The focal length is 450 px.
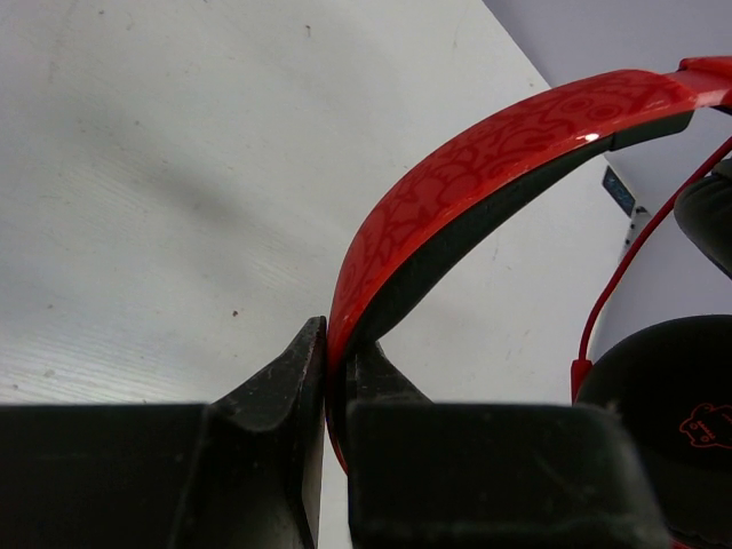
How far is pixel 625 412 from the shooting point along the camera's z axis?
0.155 m

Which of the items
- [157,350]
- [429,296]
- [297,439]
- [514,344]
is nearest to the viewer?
[297,439]

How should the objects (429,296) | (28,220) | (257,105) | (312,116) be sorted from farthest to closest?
(429,296), (312,116), (257,105), (28,220)

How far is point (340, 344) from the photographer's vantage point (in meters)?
0.110

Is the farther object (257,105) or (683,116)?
(257,105)

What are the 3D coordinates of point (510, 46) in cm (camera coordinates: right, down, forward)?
(17.8, -27.0, 51.6)

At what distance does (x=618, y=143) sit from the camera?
0.085 m

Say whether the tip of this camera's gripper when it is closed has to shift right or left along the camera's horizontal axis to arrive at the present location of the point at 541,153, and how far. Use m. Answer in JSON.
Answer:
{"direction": "right", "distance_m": 0.041}

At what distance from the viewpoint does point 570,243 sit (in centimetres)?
62.2

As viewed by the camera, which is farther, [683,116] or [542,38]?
[542,38]

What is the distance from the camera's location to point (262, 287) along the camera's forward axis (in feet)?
1.238

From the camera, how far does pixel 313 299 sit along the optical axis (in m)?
0.405

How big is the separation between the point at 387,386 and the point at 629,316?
2.536ft

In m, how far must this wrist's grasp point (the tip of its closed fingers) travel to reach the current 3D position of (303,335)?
0.026

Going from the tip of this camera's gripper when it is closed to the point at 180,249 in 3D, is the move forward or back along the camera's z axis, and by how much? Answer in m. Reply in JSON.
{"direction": "forward", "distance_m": 0.189}

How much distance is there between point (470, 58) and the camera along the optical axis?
483mm

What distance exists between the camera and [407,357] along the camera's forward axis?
0.475m

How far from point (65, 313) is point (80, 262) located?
3.6cm

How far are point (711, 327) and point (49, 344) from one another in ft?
1.180

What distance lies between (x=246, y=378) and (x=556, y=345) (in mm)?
449

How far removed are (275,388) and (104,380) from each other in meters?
0.288

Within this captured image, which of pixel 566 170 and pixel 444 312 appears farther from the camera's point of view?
pixel 444 312

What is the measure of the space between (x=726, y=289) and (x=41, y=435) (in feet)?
2.721

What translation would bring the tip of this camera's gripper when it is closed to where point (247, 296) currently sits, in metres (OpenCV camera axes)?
(-0.085, -0.002, 0.221)

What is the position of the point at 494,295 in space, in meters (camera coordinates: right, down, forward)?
(0.166, 0.020, 0.543)

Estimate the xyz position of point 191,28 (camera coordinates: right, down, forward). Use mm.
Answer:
(-122, -184, 327)

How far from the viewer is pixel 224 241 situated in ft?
1.168
